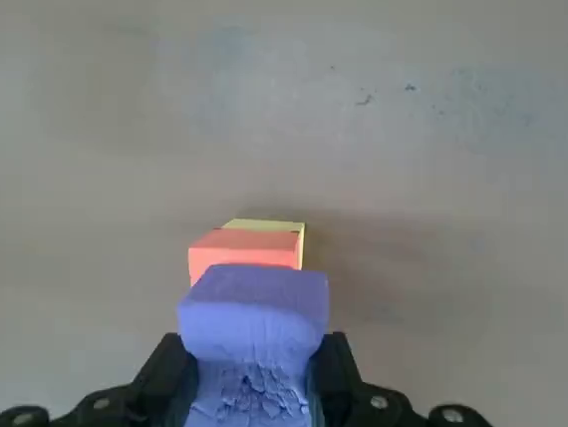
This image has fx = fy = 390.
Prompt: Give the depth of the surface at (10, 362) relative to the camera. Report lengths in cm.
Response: That's 38.1 centimetres.

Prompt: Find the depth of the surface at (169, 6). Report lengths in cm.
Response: Looks like 31.7 centimetres.

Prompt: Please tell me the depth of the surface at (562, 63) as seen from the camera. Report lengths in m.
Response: 0.294 metres.

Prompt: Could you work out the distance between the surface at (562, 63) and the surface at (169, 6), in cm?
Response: Estimated: 30.9 centimetres.

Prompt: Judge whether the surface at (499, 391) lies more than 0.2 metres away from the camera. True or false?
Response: True

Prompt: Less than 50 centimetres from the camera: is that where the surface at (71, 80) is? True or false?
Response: True

